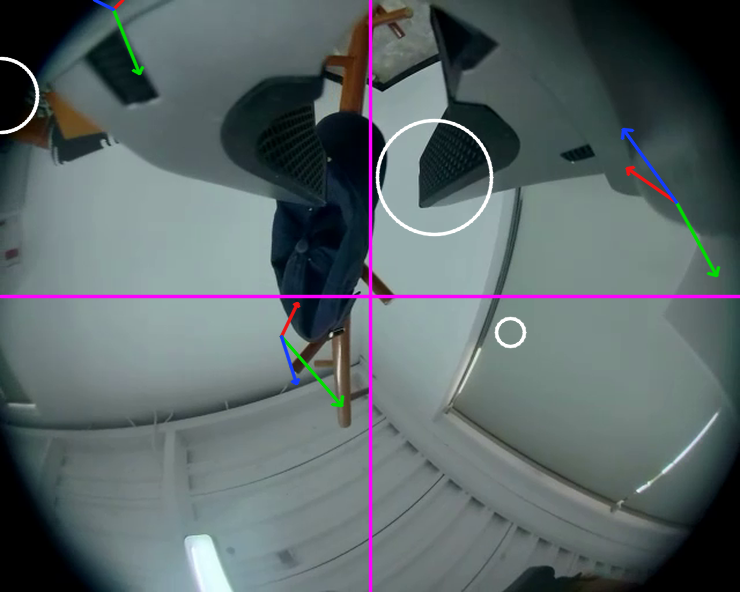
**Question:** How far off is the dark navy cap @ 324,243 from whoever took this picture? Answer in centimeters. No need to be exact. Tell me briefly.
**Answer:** I'd say 16 cm.

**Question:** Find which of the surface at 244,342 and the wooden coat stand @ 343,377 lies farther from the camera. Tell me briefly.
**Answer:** The surface at 244,342 is the more distant one.

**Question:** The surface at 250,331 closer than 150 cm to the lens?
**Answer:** yes

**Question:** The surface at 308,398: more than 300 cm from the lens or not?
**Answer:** no

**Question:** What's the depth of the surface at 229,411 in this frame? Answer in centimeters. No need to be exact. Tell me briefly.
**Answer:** Approximately 104 cm.

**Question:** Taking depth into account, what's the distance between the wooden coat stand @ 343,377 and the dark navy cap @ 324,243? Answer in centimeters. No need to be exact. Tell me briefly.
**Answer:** 25 cm

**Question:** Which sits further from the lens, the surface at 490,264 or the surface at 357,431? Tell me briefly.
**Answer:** It's the surface at 357,431.

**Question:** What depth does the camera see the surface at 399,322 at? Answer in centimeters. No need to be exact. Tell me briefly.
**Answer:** About 124 cm.

